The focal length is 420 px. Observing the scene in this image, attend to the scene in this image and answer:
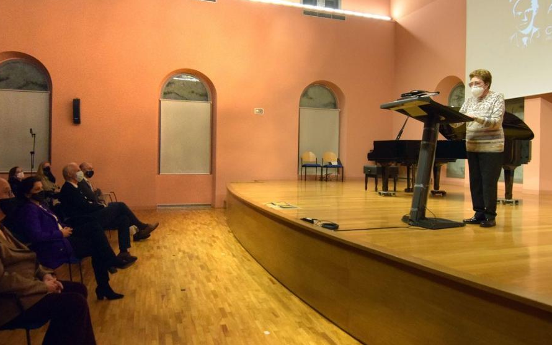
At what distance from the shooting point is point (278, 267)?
378 centimetres

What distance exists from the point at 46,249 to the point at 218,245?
255 cm

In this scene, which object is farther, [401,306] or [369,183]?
[369,183]

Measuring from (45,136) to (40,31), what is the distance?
6.33 ft

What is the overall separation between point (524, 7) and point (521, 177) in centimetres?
292

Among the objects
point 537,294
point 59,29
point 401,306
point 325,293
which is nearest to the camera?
point 537,294

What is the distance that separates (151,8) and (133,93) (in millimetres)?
1716

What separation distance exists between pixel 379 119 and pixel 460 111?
6993mm

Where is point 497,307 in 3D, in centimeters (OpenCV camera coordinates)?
(89, 54, 171)

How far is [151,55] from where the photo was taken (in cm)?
815

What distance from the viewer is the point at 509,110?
7618 millimetres

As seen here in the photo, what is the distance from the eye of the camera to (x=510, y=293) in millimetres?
1629

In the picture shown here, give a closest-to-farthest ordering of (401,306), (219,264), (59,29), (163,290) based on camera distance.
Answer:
(401,306), (163,290), (219,264), (59,29)

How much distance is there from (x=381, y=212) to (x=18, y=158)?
267 inches

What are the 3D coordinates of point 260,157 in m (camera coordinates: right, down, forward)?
(-0.33, -0.32, 9.04)

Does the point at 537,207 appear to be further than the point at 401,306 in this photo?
Yes

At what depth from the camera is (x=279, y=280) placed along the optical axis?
376 centimetres

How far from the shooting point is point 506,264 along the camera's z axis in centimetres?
222

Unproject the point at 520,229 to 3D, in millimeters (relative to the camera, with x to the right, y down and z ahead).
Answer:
(1957, 457, 3375)

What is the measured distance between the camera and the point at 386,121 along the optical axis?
1015cm

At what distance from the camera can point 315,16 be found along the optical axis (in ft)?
30.7

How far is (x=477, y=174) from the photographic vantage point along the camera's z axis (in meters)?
3.28

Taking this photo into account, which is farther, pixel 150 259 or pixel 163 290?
pixel 150 259
